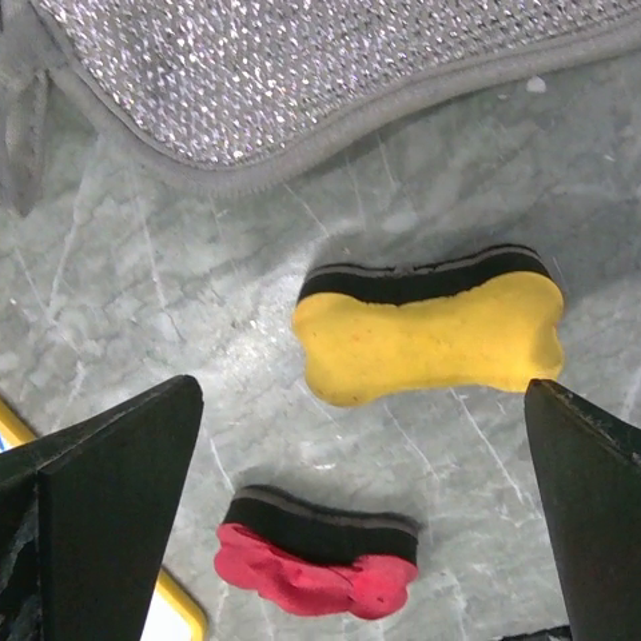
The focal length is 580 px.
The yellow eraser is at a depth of 15.3 cm.
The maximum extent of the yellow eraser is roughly 7.1 cm.
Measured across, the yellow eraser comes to 3.4 cm.
